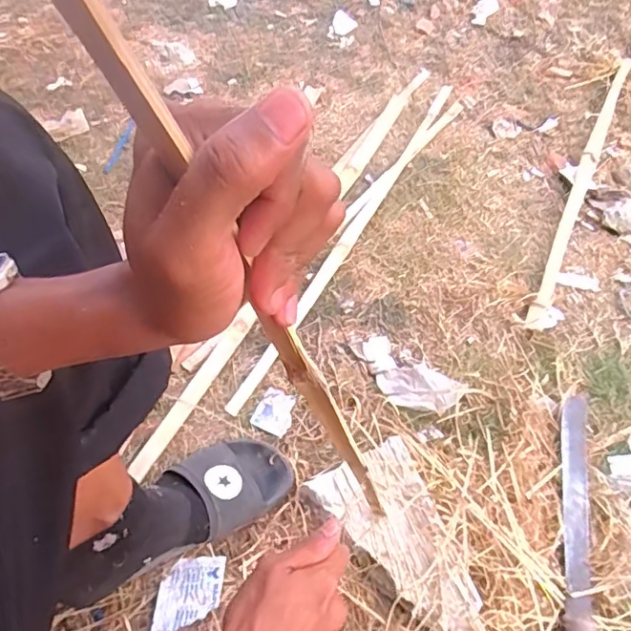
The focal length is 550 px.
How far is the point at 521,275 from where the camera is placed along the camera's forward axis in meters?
0.892

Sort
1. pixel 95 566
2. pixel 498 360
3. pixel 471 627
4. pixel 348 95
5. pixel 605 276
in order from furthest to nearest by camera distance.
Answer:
pixel 348 95 > pixel 605 276 > pixel 498 360 > pixel 471 627 > pixel 95 566

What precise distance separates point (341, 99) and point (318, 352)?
1.953 feet

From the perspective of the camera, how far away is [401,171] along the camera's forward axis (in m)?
1.008

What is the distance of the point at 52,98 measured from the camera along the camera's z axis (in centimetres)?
114.3

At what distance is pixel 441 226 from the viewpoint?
0.944 m

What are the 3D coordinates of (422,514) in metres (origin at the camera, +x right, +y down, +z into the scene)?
(0.121, 0.225, 0.623)

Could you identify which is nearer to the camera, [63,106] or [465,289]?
[465,289]

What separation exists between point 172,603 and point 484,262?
2.197ft

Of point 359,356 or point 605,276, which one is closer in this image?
point 359,356

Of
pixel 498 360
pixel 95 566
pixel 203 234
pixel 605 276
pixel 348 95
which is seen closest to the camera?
pixel 203 234

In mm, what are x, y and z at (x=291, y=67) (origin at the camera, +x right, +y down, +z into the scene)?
(-52, -542, 1186)

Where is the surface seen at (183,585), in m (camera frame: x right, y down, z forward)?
(-0.146, 0.300, 0.619)

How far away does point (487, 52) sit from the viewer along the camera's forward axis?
122.1 cm

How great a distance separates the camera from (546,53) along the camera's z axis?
1.221 meters

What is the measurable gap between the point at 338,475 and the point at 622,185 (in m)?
0.792

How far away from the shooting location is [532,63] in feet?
3.947

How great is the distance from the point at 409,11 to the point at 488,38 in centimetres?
20.0

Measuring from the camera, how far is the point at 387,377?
2.580ft

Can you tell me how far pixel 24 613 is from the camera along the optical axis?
351 mm

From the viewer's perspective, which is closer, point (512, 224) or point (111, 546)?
point (111, 546)

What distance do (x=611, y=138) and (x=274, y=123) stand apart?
1.160 metres

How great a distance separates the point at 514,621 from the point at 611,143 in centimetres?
91.6
